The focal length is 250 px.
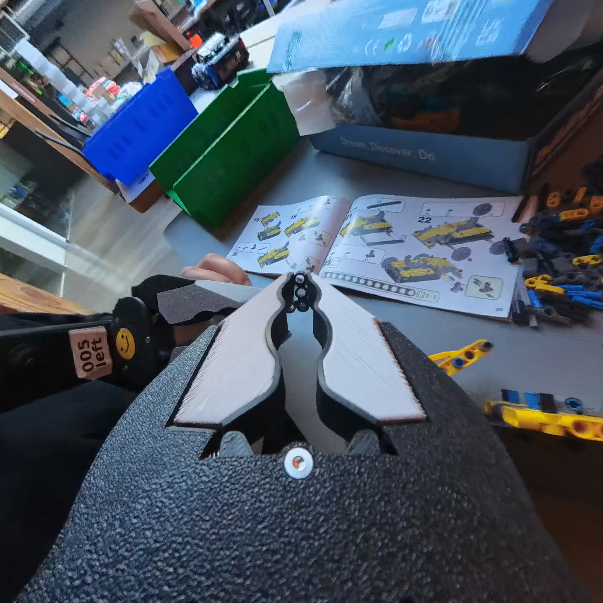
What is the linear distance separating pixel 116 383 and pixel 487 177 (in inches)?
14.99

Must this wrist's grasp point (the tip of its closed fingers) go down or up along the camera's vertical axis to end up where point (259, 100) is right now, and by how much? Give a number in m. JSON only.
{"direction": "up", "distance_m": 0.304}

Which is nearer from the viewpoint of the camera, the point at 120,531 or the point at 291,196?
the point at 120,531

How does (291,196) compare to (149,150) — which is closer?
(291,196)

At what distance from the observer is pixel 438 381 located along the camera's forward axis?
0.244ft

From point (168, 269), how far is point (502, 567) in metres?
2.500

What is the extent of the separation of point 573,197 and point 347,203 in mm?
207

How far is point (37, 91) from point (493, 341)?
6764 mm

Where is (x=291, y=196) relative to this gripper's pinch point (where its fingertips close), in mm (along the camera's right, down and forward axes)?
(-15, -156, 256)

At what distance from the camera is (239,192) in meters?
0.465

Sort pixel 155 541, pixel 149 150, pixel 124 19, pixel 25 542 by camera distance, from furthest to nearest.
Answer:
pixel 124 19 > pixel 149 150 > pixel 25 542 > pixel 155 541

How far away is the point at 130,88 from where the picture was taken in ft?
8.518

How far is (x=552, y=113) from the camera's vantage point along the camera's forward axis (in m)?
0.246

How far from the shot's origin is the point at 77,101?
9.858ft

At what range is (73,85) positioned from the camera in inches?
114.80

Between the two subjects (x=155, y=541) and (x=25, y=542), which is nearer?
(x=155, y=541)

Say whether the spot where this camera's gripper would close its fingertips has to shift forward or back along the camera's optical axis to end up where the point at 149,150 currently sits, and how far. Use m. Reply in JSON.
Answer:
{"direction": "forward", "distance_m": 0.480}

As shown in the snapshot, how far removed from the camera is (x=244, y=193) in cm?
47.3

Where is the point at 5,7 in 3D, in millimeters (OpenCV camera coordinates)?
(-4536, -4502, 3877)

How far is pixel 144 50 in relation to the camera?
1.121 meters

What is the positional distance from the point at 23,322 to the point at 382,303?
418 mm

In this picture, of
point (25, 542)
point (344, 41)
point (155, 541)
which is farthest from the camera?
point (344, 41)

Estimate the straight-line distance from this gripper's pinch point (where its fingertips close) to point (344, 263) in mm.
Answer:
137

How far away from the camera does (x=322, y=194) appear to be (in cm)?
37.3

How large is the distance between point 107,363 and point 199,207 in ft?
1.025

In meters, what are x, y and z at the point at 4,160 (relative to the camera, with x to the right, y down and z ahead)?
(-5.137, -2.442, 4.376)

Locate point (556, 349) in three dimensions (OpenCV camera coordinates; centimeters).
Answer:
(17.2, 3.2, 17.1)
